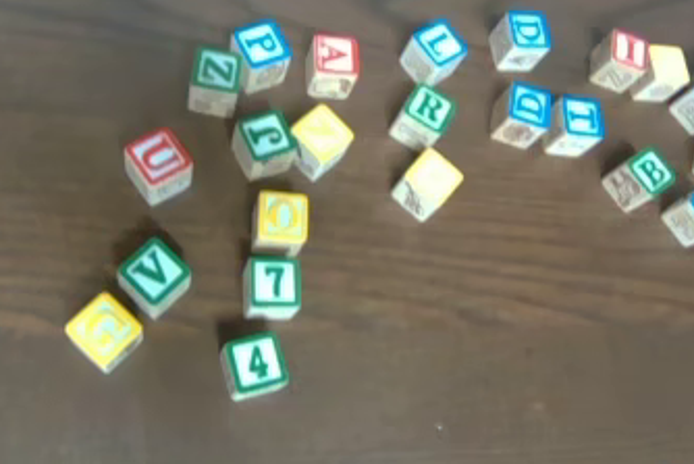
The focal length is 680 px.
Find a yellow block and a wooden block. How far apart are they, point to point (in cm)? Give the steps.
Yellow block: at (323, 134), depth ≈ 42.6 cm
Wooden block: at (104, 329), depth ≈ 36.4 cm
Offset across the image ≈ 16.7 cm
Depth offset = 42.6 - 36.4 = 6.2 cm
Straight-line distance = √(offset across the image² + depth offset²) = √(16.7² + 6.2²) = 17.8 cm
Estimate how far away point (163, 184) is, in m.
0.397
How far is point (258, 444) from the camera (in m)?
0.393
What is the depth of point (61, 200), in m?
0.410
